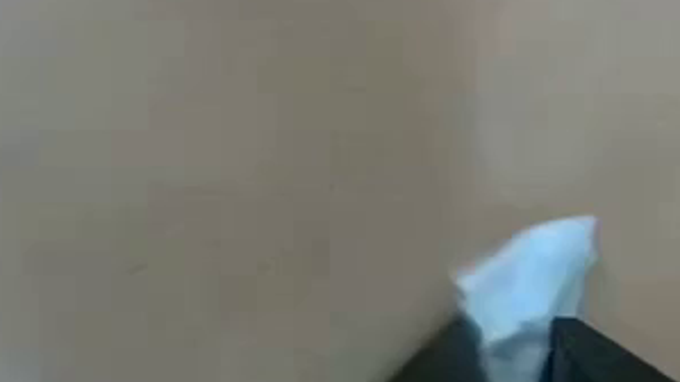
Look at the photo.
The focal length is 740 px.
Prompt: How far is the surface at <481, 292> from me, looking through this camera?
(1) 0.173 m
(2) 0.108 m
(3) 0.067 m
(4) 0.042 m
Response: (2)

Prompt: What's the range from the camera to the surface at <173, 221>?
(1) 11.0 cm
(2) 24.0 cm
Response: (1)

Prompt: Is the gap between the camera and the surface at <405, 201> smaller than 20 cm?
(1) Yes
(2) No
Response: (1)

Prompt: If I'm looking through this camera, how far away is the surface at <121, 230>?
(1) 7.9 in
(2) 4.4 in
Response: (2)

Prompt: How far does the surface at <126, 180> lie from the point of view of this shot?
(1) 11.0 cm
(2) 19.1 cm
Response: (1)

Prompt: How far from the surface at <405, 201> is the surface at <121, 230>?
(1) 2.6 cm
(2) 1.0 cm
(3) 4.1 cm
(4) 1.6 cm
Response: (3)

